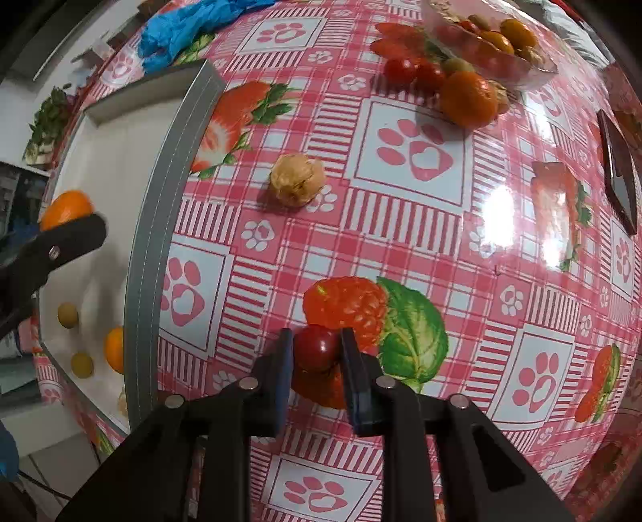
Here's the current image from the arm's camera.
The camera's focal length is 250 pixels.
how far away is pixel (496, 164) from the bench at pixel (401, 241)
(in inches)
3.7
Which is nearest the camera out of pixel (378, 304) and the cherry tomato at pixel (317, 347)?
cherry tomato at pixel (317, 347)
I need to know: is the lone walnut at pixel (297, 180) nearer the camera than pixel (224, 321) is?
Yes
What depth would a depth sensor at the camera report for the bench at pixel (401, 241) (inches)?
5.2
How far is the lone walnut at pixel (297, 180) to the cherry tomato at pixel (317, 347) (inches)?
3.4
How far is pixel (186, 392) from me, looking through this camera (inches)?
5.9
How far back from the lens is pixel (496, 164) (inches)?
4.8
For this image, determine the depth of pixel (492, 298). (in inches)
4.8
